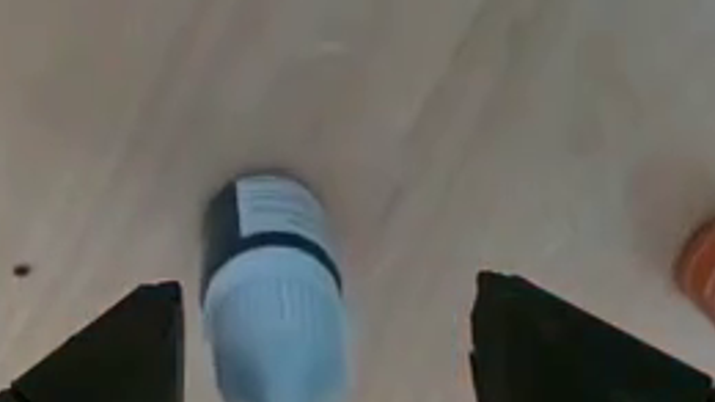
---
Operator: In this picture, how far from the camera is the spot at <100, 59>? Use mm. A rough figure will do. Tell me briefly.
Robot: 123 millimeters from the camera.
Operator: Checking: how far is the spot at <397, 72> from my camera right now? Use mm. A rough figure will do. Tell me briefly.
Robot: Somewhere near 131 millimeters.
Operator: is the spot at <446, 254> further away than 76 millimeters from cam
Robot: yes
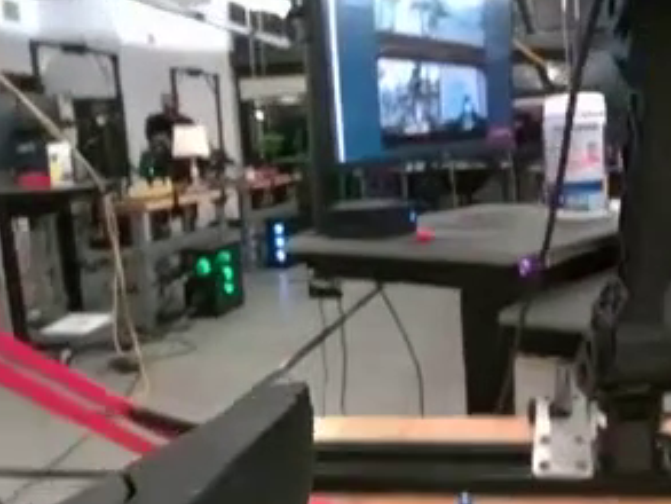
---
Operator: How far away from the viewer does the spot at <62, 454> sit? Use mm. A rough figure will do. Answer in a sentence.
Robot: It's 3260 millimeters away.
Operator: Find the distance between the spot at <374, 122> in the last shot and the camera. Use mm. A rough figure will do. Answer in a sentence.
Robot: It's 1264 millimeters away.
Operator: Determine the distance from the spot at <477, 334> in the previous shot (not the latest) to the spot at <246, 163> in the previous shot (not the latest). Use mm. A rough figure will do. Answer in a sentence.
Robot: That's roughly 45 millimeters.
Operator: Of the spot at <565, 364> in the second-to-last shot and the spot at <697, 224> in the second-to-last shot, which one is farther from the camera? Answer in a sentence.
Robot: That would be the spot at <697, 224> in the second-to-last shot.
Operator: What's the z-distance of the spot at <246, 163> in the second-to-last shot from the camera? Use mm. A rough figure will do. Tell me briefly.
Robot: 133 millimeters from the camera.
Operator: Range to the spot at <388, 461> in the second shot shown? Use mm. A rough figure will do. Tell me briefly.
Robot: Depth: 692 millimeters.
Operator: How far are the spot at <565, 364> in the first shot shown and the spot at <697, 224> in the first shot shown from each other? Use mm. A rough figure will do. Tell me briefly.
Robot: Close to 74 millimeters.
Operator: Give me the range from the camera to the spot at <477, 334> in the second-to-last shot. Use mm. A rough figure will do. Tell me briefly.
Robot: Looks like 107 millimeters.
